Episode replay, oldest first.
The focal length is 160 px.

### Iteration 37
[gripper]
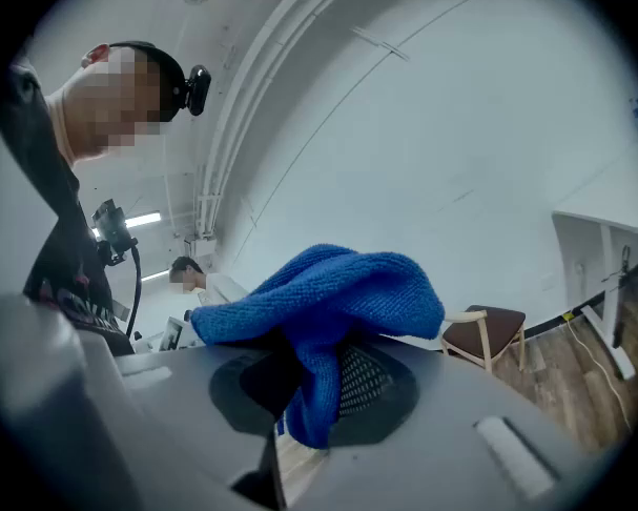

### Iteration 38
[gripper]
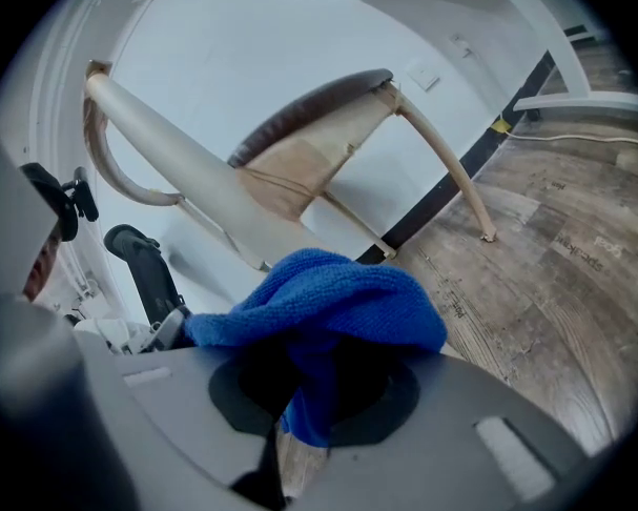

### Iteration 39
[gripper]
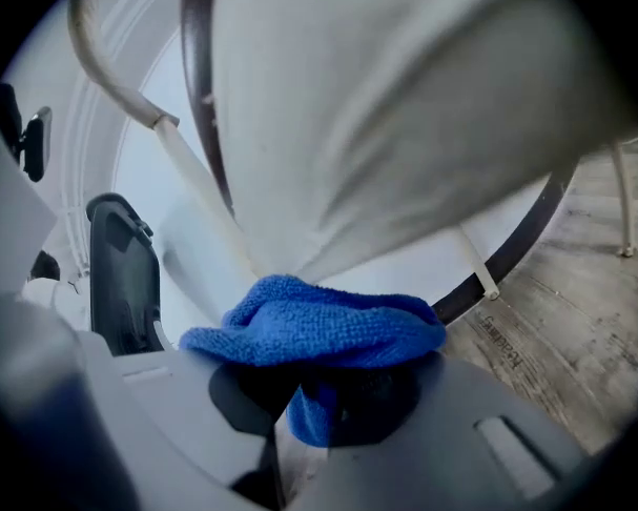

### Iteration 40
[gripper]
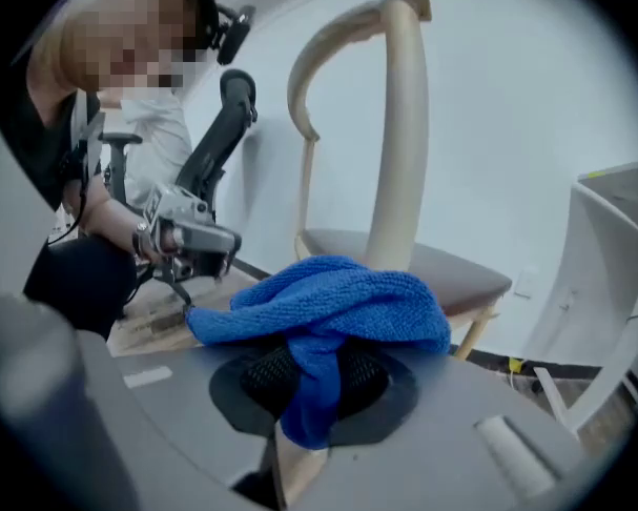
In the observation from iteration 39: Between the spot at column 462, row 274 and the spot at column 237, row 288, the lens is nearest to the spot at column 462, row 274.
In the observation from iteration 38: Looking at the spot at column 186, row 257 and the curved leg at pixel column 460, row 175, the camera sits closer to the curved leg at pixel column 460, row 175.
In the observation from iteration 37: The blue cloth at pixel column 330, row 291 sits 7.1 cm from the camera.
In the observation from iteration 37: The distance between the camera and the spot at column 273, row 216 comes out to 193.9 cm.
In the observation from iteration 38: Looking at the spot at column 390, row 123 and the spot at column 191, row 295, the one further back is the spot at column 191, row 295.
